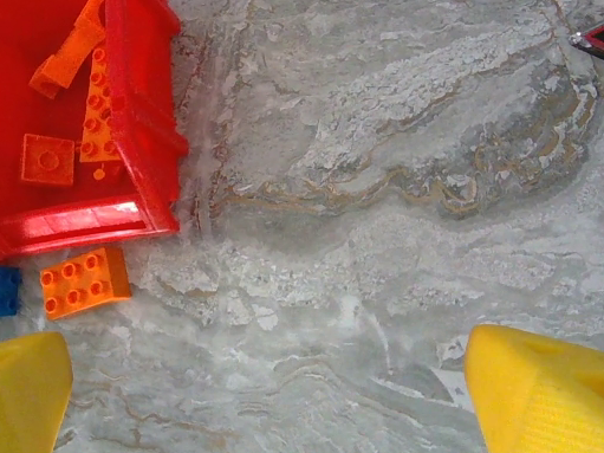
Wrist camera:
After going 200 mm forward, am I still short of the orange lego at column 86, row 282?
No.

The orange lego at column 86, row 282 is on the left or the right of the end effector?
Left.

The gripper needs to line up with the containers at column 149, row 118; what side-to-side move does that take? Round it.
Left by 6 cm.

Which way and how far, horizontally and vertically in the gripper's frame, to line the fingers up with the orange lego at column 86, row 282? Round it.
Left by 10 cm and down by 10 cm.

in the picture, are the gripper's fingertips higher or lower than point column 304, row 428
Higher.

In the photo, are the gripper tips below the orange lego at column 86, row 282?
Yes.

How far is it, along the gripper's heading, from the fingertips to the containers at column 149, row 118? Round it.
~16 cm.

